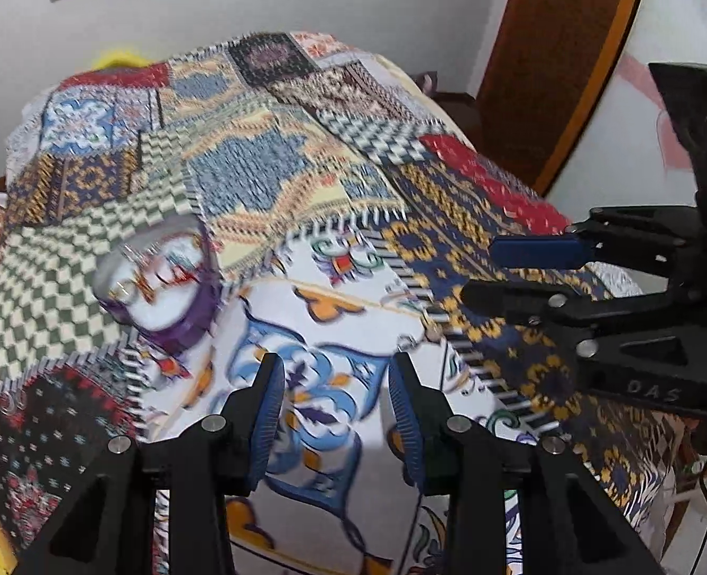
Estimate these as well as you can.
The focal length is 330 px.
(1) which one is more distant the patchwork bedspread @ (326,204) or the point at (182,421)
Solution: The patchwork bedspread @ (326,204) sits farther back.
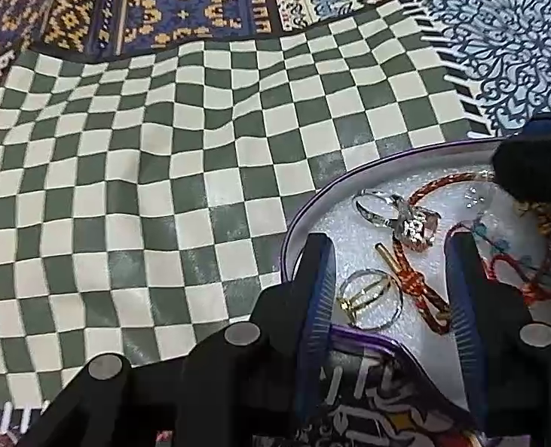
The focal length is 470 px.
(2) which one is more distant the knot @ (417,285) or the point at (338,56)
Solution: The point at (338,56) sits farther back.
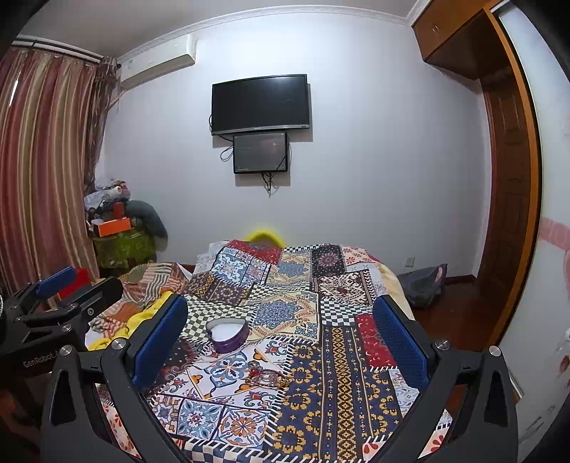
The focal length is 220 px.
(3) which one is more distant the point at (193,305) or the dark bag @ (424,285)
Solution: The dark bag @ (424,285) sits farther back.
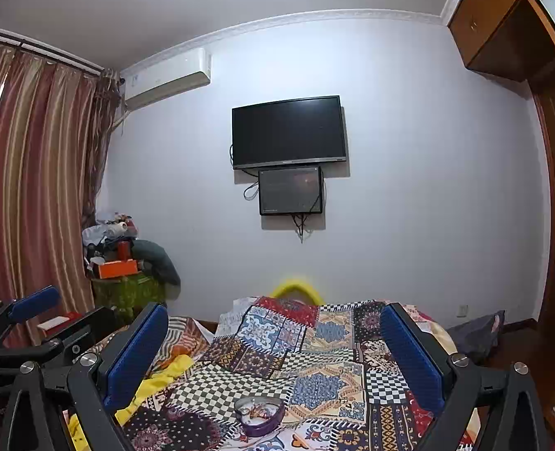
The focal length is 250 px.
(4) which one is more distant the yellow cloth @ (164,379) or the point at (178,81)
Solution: The point at (178,81) sits farther back.
